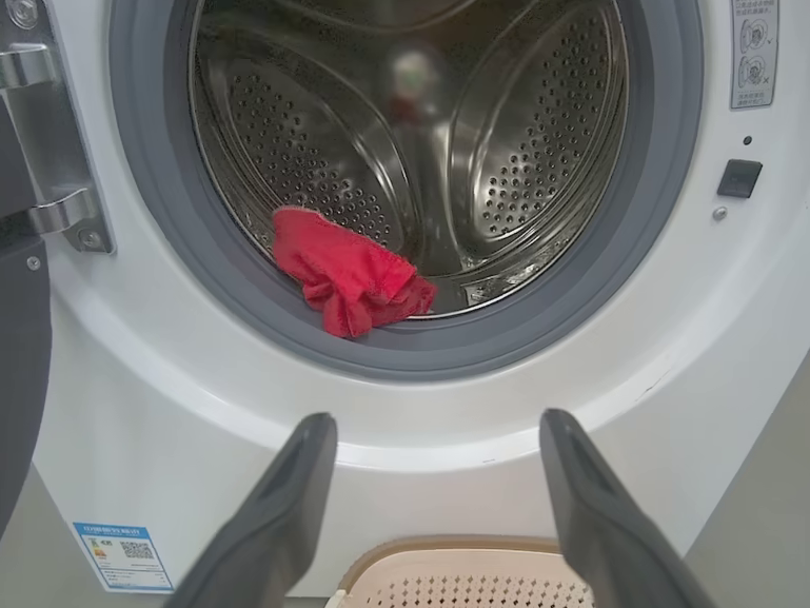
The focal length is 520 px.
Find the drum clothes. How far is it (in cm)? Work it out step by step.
Location: (346, 276)
Endpoints: (272, 244), (407, 318)
Size in the image = sqrt((407 - 272)**2 + (318 - 244)**2) = 154 px
Actual size ~ 12.1 cm
Distance from the camera = focal length * actual size / size in the image = 520 * 12.1 / 154 = 40.9 cm
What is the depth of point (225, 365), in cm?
40.4
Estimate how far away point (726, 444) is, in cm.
41.2
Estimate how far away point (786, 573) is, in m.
0.67
